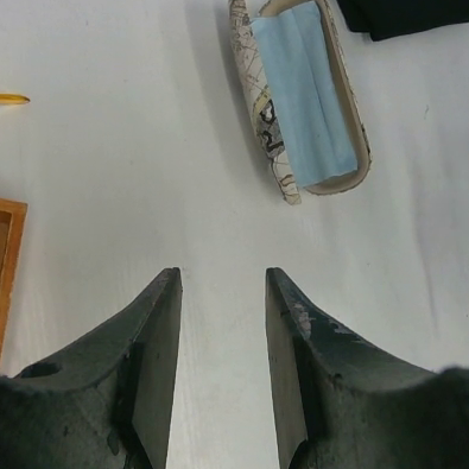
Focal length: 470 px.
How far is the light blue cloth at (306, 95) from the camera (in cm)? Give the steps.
Actual size ≈ 13.3 cm
Opposite edges: (283, 12), (329, 177)
Apparent size = √((329 - 283)² + (177 - 12)²) = 171 px
Depth = focal length · actual size / apparent size = 470 · 13.3 / 171 = 36.6 cm
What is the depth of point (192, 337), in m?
0.32
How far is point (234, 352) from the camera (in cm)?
32.7
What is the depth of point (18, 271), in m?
0.27
